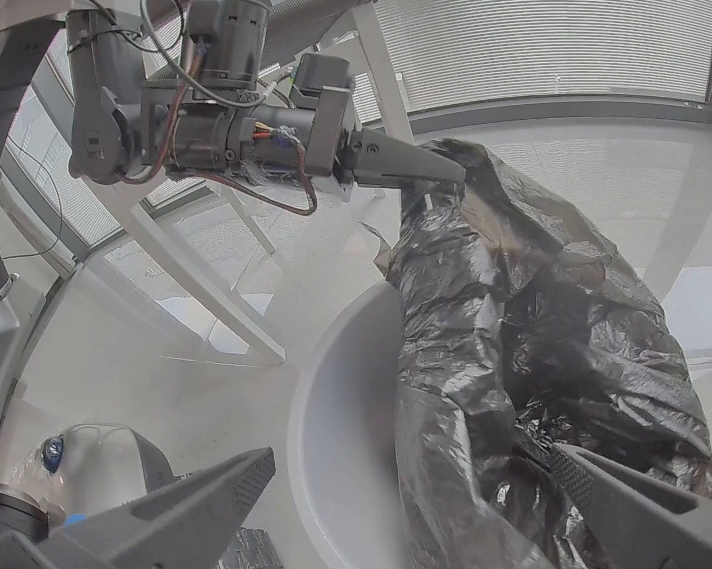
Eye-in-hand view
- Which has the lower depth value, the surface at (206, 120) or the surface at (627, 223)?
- Going with the surface at (206, 120).
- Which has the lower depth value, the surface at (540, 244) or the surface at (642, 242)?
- Going with the surface at (540, 244).
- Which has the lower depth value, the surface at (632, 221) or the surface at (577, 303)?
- Going with the surface at (577, 303).
